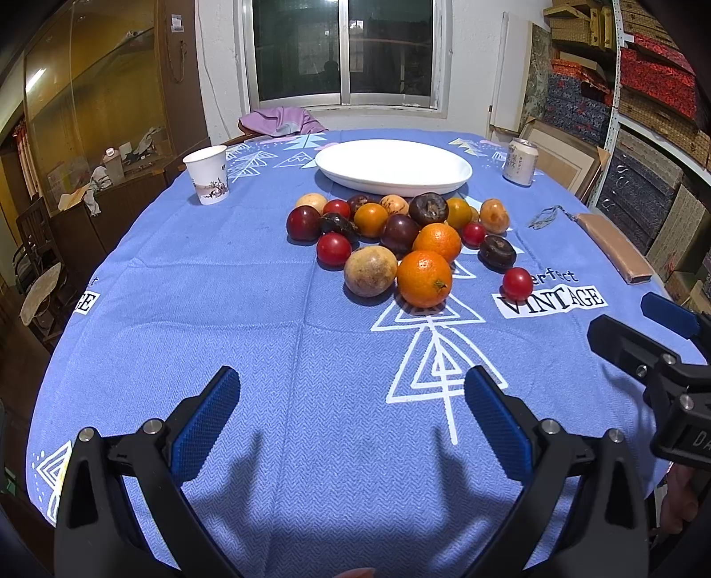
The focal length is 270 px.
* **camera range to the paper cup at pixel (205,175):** 34.5 cm
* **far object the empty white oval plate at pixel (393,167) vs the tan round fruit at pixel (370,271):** the empty white oval plate
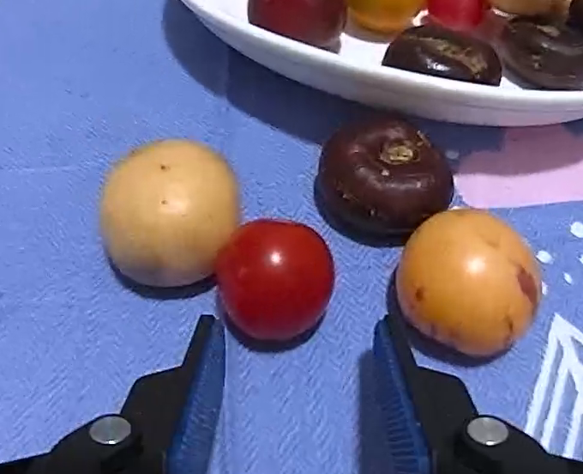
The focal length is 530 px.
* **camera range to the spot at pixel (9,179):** 17.3 cm
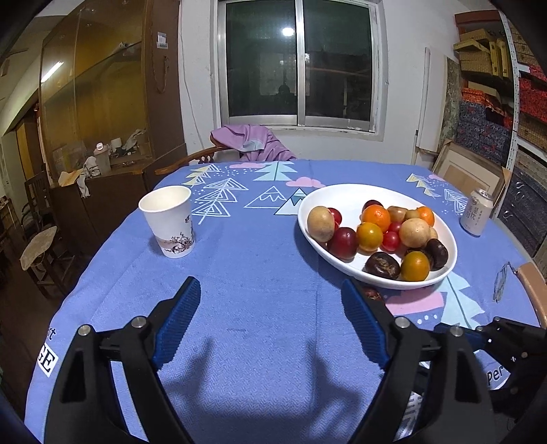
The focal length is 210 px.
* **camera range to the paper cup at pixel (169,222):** 23.6 cm
